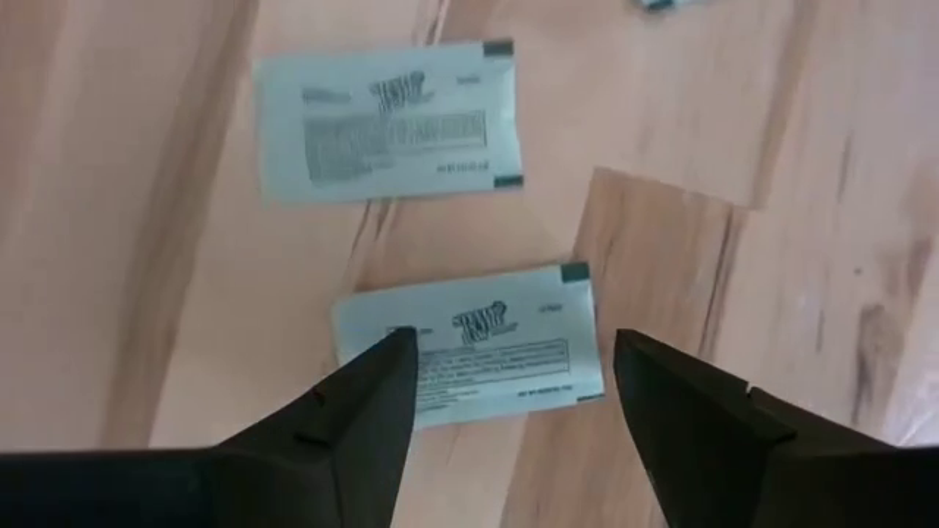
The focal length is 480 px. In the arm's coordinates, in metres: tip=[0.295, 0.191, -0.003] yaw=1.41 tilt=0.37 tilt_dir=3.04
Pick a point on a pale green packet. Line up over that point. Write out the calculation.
Pale green packet: pixel (468, 345)
Where the gripper would land: (525, 345)
Gap right in the image ≈ -0.013 m
Gap up in the image ≈ 0.000 m
Image right, in the arm's axes = (cos(yaw), sin(yaw)) = (cos(1.41), sin(1.41)) = (0.160, 0.987)
Image up, in the arm's axes = (-sin(yaw), cos(yaw)) = (-0.987, 0.160)
Move = gap right × image right + gap up × image up = -0.013 × (0.160, 0.987) + 0.000 × (-0.987, 0.160) = (-0.002, -0.013) m
Goal = tip + move = (0.295, 0.191) + (-0.002, -0.013) = (0.293, 0.178) m
Distance to move = √((-0.002)² + (-0.013)²) = 0.013 m
Lined up to begin with (within 0.02 m)? 0.013 < 0.02, so yes
